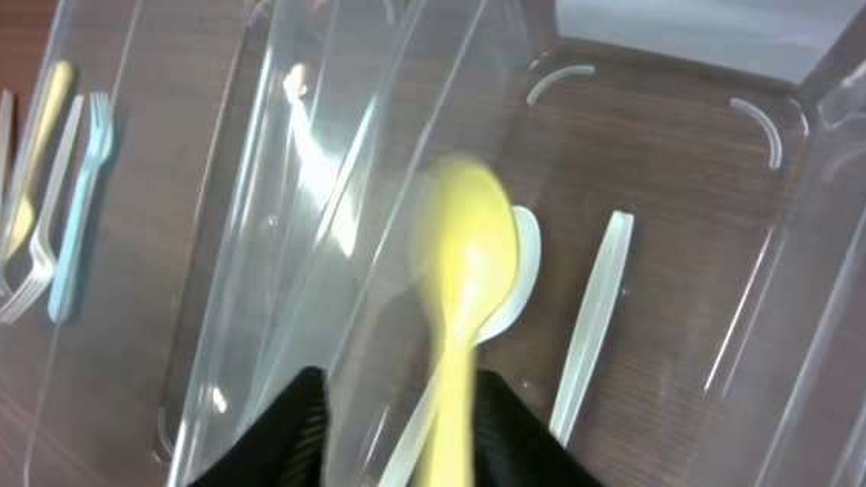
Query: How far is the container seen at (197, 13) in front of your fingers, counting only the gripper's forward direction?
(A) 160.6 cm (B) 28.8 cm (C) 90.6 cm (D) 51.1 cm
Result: (B)
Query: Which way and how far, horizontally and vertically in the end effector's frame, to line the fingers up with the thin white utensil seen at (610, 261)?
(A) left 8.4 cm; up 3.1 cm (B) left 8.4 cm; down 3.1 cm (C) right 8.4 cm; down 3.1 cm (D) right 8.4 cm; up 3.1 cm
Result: (C)
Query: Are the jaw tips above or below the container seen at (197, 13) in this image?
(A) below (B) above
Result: (A)
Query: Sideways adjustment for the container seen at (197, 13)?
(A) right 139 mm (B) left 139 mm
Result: (B)
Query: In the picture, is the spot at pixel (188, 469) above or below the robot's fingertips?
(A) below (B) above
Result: (A)
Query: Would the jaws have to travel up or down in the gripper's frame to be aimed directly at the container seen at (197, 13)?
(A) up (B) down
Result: (A)
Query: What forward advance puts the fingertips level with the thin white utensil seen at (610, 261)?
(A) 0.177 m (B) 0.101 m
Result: (B)
